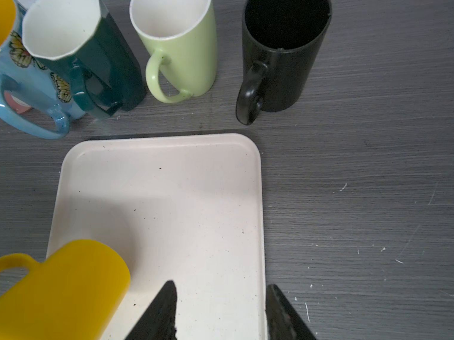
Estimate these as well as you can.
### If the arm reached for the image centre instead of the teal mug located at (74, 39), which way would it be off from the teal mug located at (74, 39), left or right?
Right

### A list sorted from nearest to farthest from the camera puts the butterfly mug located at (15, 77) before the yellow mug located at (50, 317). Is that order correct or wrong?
Wrong

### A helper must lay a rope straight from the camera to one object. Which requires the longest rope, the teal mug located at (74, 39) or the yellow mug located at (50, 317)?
The teal mug

